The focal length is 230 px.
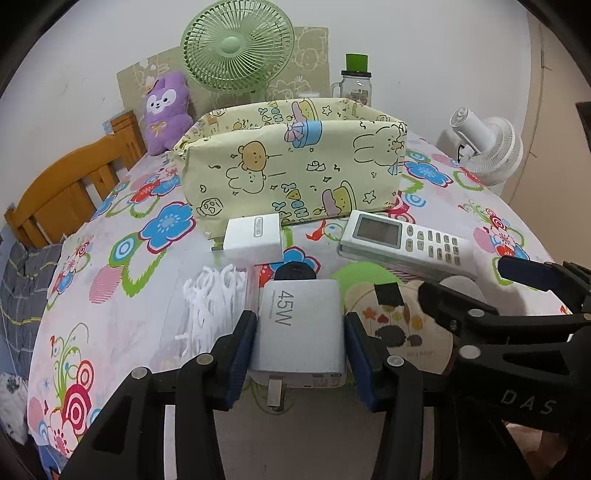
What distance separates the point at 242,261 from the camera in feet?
0.587

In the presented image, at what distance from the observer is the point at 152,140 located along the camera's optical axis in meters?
0.421

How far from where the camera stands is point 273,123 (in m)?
0.265

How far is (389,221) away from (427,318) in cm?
9.4

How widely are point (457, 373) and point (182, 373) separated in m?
0.091

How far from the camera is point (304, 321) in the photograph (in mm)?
110

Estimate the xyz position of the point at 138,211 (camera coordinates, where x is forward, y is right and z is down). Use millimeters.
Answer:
(271, -236, -70)

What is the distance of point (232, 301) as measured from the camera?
14.3 cm

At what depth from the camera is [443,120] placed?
0.602 meters

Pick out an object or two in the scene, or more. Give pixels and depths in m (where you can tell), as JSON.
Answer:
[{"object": "white remote", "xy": [405, 242], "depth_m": 0.169}, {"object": "purple plush toy", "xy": [166, 111], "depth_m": 0.388}, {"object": "small white charger", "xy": [253, 235], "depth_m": 0.175}, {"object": "green fan", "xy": [238, 46]}, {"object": "fabric box", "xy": [292, 163], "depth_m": 0.167}, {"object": "white fan", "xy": [488, 146]}]

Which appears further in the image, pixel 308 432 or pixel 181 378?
pixel 308 432

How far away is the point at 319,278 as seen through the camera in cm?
17.5

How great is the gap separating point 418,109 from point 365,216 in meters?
0.697

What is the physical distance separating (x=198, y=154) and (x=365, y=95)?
471 mm

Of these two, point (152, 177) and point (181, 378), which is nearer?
point (181, 378)

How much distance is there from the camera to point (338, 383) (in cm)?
9.9

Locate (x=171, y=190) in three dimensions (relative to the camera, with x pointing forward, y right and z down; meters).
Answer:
(0.299, -0.193, -0.103)

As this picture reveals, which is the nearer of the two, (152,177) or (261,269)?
(261,269)
